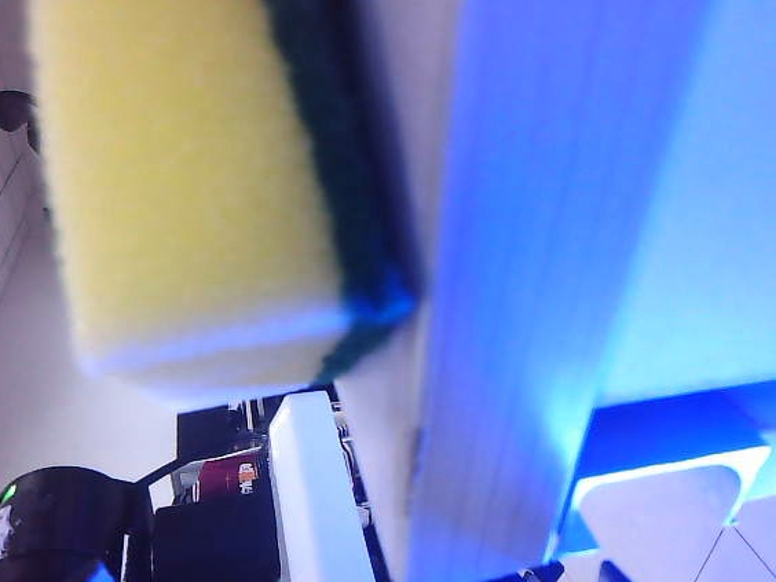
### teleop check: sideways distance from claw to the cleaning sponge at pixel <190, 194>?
Left by 12 mm.

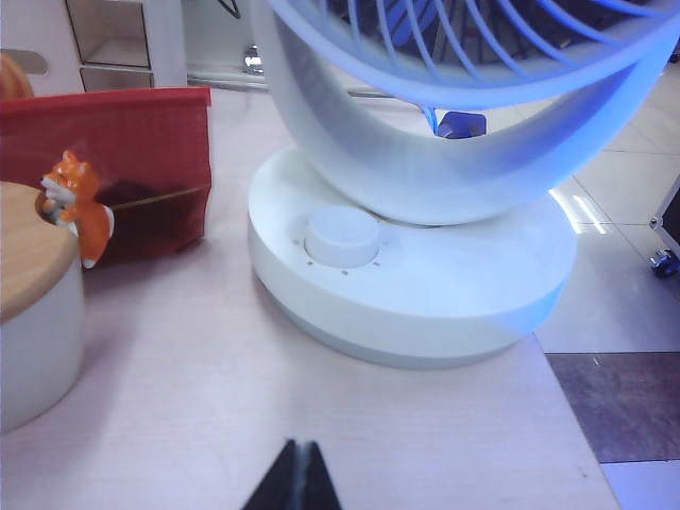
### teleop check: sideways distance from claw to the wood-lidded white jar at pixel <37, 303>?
Left by 109 mm.

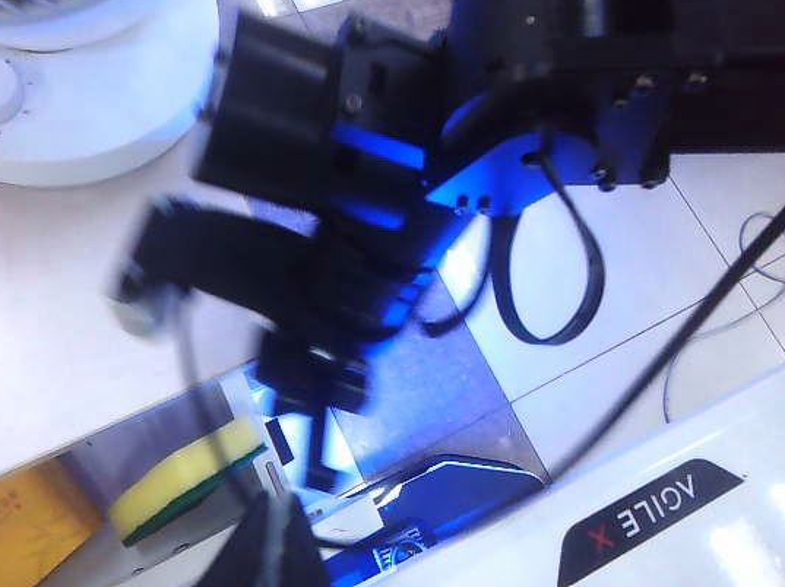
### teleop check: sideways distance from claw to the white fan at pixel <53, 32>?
Left by 117 mm.

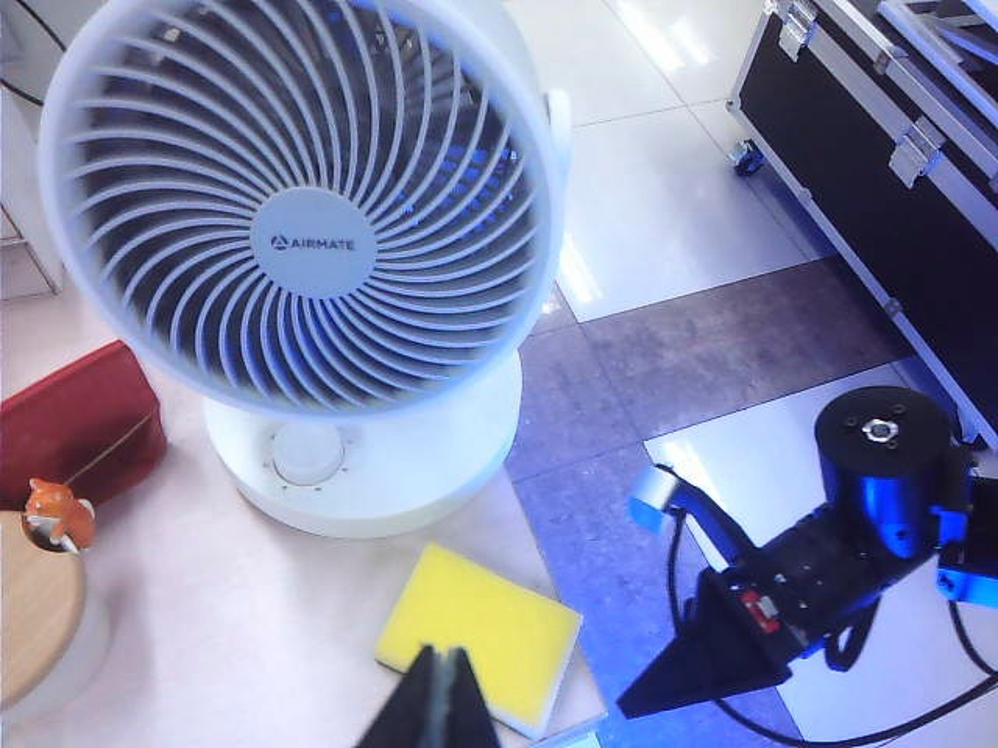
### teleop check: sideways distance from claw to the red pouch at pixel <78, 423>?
Left by 244 mm.

